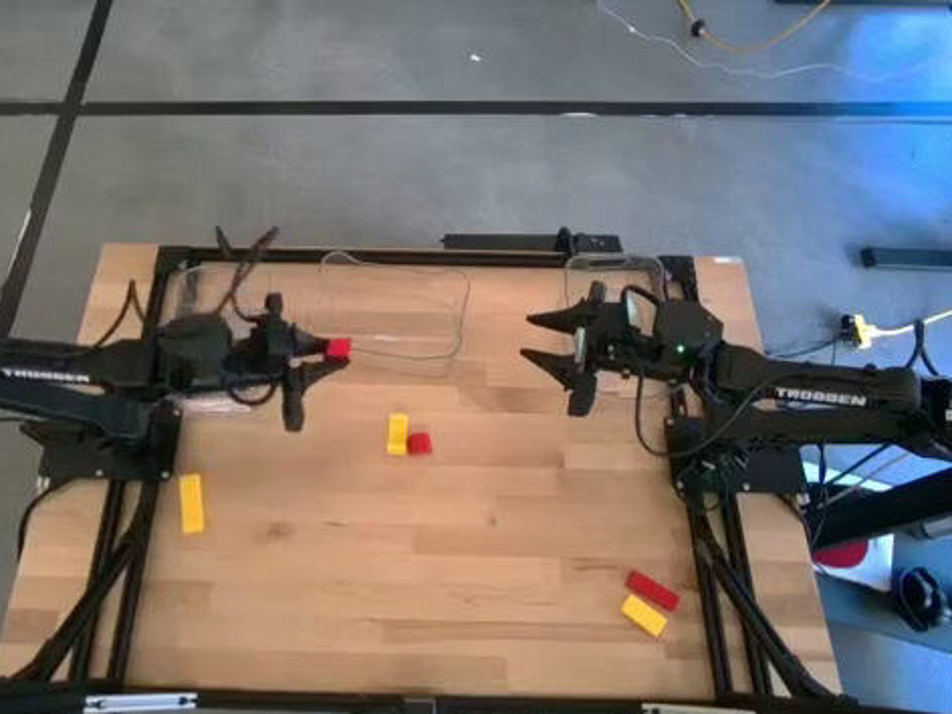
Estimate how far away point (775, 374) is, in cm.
77.5
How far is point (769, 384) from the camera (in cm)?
77.1
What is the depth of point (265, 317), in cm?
77.1
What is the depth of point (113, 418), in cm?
89.1
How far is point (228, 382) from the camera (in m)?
0.798
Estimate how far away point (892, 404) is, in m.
0.708
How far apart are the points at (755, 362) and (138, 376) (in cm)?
74.7
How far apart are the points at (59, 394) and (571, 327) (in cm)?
69.7
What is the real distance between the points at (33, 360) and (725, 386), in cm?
81.6
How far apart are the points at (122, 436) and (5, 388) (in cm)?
16.2
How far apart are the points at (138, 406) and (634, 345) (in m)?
0.693
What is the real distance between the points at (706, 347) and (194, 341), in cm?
59.6
